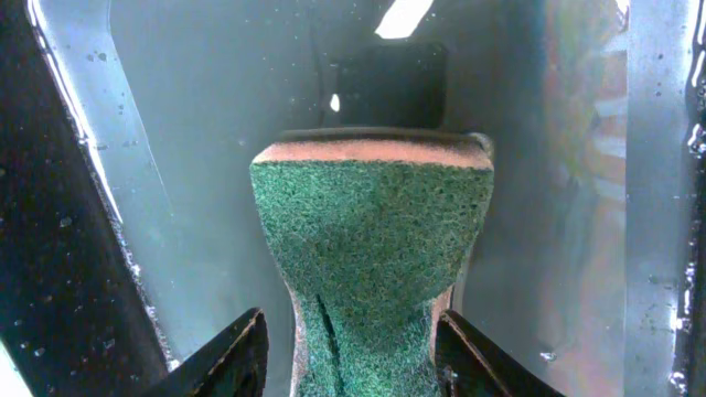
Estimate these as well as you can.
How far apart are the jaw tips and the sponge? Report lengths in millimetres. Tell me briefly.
Something like 40 millimetres.
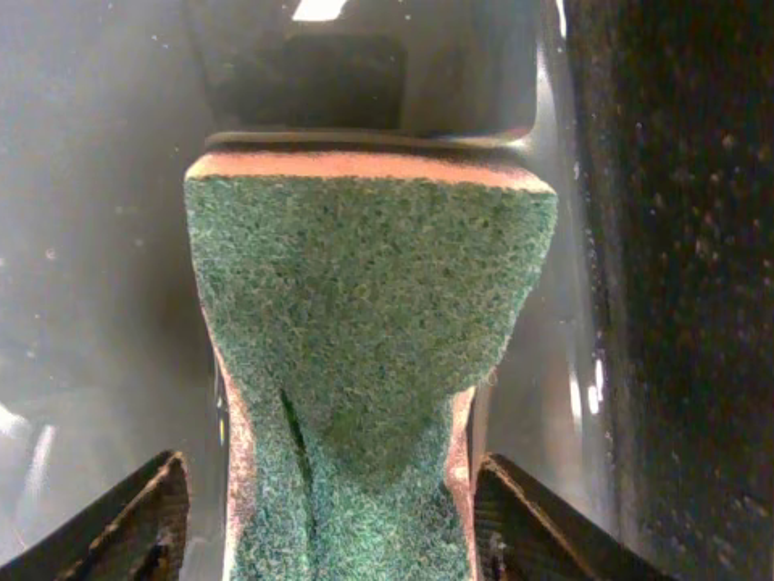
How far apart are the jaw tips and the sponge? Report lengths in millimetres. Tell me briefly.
Something like 45 millimetres.
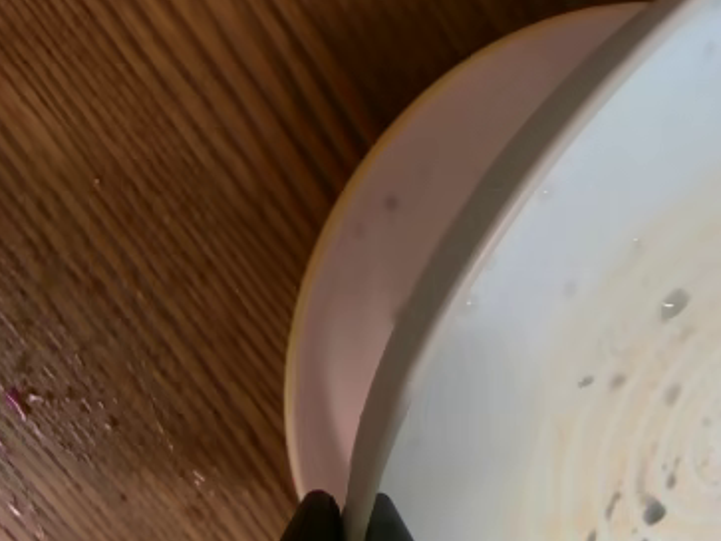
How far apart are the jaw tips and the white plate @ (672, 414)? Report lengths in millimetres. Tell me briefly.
Something like 62 millimetres.
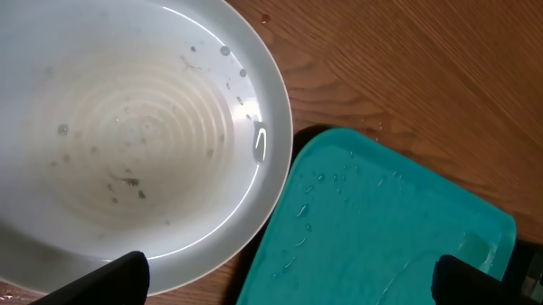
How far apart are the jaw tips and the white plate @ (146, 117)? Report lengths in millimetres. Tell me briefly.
Something like 137 millimetres.
